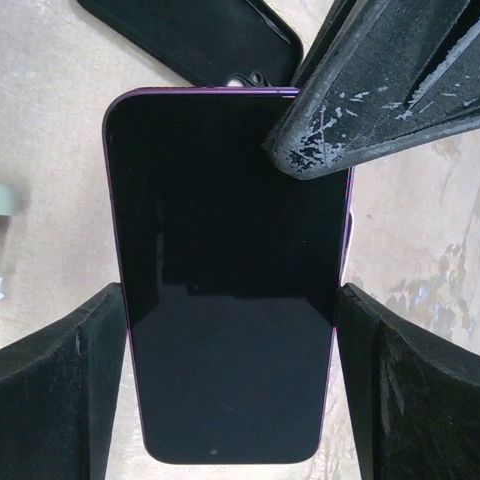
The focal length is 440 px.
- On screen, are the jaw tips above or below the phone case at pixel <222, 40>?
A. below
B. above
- A
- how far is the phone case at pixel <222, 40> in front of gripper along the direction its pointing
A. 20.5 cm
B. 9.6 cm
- A
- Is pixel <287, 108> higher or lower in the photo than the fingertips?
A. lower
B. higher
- B
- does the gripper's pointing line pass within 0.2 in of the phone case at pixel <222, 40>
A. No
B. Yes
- A
